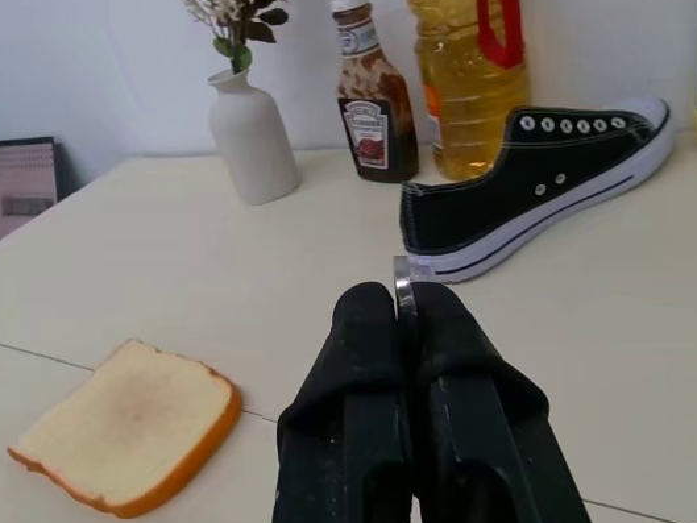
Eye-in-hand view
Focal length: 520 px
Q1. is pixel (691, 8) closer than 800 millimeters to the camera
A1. yep

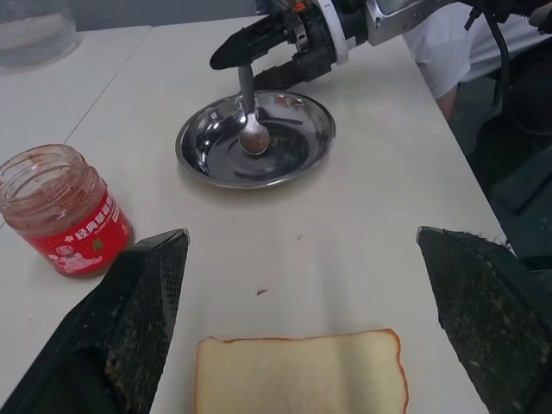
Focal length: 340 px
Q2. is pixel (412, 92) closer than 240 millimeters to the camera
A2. nope

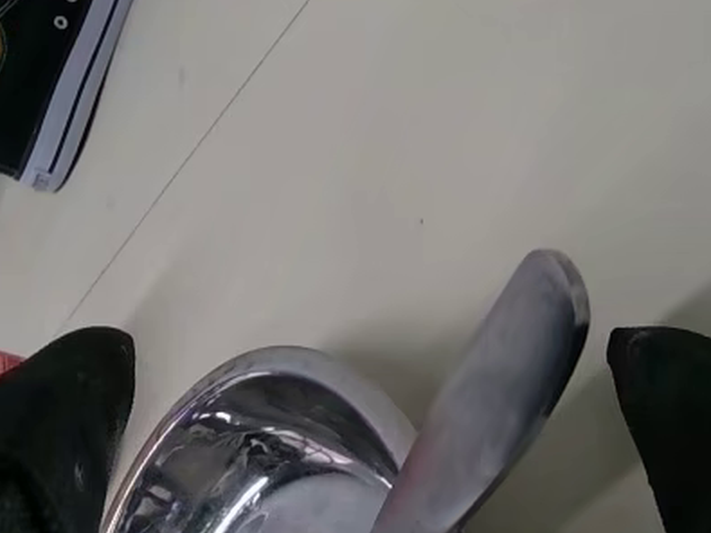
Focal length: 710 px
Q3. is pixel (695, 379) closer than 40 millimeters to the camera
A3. nope

